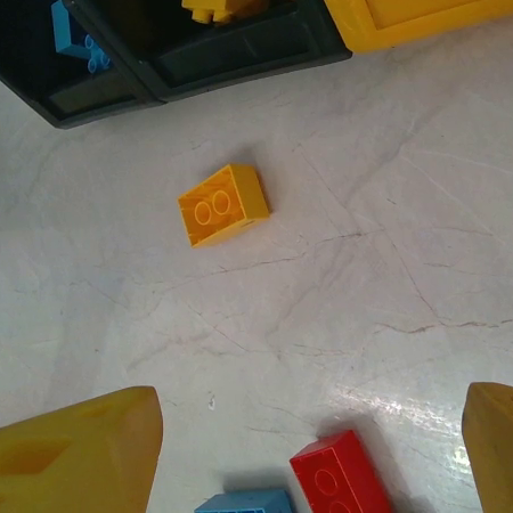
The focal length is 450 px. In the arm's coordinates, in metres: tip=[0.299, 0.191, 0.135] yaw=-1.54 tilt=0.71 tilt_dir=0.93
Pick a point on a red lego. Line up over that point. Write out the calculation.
Red lego: at (338, 477)
Where the gripper would land: (468, 309)
Error right in the picture: about -0.057 m
Error up in the picture: about -0.085 m
Picture right, in the arm's axes = (cos(yaw), sin(yaw)) = (cos(-1.54), sin(-1.54)) = (0.031, -1.000)
Picture up, in the arm's axes = (-sin(yaw), cos(yaw)) = (1.000, 0.031)
Move = error right * picture right + error up * picture up = -0.057 * (0.031, -1.000) + (-0.085) * (1.000, 0.031) = (-0.087, 0.054) m
Goal = tip + move = (0.299, 0.191) + (-0.087, 0.054) = (0.212, 0.245) m
Length of the move = sqrt((-0.087)^2 + 0.054^2) = 0.102 m
Lined up already (within 0.02 m)? 0.102 >= 0.02, so no
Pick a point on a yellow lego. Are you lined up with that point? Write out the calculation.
Yellow lego: at (224, 204)
Where the gripper would land: (468, 309)
Error right in the picture: about -0.128 m
Error up in the picture: about 0.049 m
Picture right, in the arm's axes = (cos(yaw), sin(yaw)) = (cos(-1.54), sin(-1.54)) = (0.031, -1.000)
Picture up, in the arm's axes = (-sin(yaw), cos(yaw)) = (1.000, 0.031)
Move = error right * picture right + error up * picture up = -0.128 * (0.031, -1.000) + 0.049 * (1.000, 0.031) = (0.045, 0.130) m
Goal = tip + move = (0.299, 0.191) + (0.045, 0.130) = (0.344, 0.321) m
Length of the move = sqrt(0.045^2 + 0.130^2) = 0.138 m
Lined up (within 0.02 m)? 0.138 >= 0.02, so no
